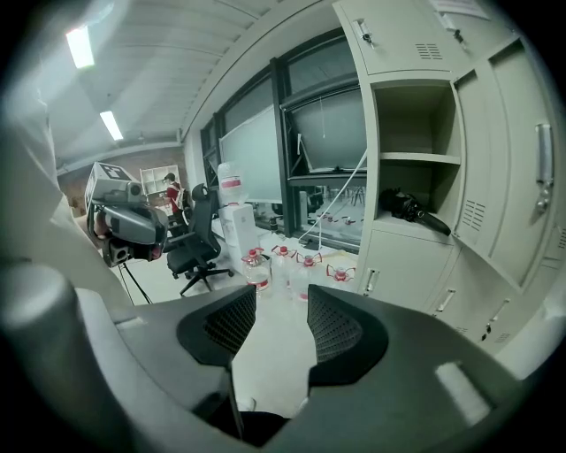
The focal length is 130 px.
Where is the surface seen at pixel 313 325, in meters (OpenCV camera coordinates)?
(0.024, 0.082, 0.091)

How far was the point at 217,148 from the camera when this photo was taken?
2.402 m

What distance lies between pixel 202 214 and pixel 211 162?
2.249 m

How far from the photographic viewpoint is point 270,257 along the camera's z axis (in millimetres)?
1241

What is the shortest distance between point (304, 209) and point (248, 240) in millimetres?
787

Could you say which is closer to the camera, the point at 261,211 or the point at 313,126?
the point at 313,126

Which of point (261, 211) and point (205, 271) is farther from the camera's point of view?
point (261, 211)

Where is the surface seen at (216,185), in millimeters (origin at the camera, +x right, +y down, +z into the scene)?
(-1669, -946, 3069)

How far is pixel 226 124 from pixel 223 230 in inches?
87.09

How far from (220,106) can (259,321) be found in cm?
346.6

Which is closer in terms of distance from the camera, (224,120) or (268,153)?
(268,153)

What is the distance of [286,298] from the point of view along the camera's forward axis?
3.791ft

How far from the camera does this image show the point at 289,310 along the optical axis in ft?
3.419

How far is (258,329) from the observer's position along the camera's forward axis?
2.961 ft

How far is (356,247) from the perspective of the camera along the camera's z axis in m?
1.158

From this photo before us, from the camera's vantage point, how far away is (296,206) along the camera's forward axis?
1627 mm

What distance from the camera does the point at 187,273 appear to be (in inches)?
58.80
